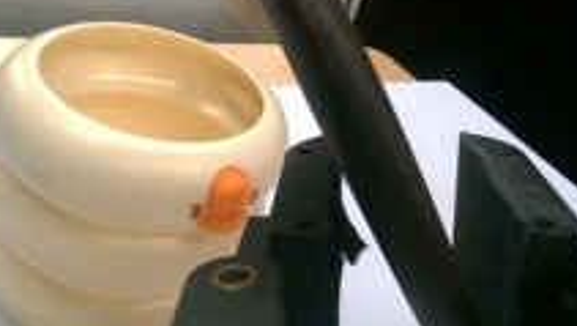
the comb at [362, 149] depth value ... 0.08 m
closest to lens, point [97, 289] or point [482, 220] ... point [482, 220]
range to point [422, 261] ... 0.08 m
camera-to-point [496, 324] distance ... 0.09 m
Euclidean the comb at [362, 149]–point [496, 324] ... 0.03 m
